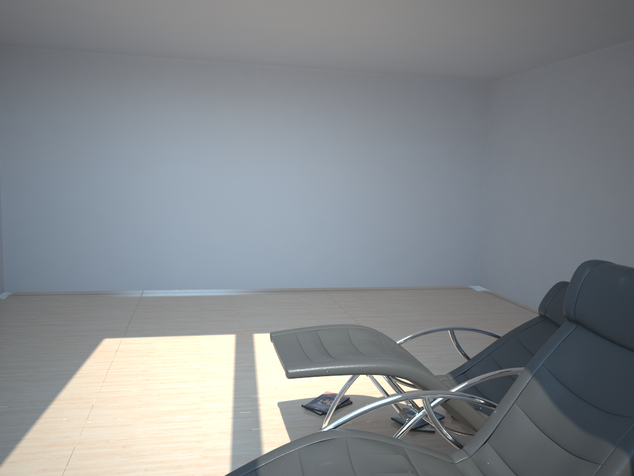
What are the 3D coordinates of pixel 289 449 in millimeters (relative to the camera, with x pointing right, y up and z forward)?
(-109, -834, 2165)

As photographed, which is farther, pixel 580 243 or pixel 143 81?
pixel 143 81

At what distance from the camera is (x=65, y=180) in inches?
262

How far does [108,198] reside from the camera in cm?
678

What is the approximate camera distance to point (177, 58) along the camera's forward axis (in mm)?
6746

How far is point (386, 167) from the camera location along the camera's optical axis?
750cm

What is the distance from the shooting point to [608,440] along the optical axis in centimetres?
187

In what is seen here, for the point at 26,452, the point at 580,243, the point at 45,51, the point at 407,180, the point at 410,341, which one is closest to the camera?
the point at 26,452

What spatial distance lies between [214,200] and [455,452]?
525 centimetres

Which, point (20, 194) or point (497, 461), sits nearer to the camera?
point (497, 461)

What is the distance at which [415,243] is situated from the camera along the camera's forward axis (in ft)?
25.4

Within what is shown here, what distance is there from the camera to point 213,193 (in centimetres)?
705

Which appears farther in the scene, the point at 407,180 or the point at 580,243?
the point at 407,180

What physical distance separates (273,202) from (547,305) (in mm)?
4364

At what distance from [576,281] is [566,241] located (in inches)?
160

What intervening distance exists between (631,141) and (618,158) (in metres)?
0.21

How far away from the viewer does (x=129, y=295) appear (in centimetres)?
685

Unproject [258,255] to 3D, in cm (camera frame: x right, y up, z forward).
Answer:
(-77, -23, 727)

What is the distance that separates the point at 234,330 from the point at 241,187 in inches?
88.9

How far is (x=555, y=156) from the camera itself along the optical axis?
631cm

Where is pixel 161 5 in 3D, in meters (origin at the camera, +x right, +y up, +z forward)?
(-1.29, 1.93, 4.57)

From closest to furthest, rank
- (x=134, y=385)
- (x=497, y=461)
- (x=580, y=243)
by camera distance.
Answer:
(x=497, y=461), (x=134, y=385), (x=580, y=243)

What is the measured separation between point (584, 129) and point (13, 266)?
22.1 ft
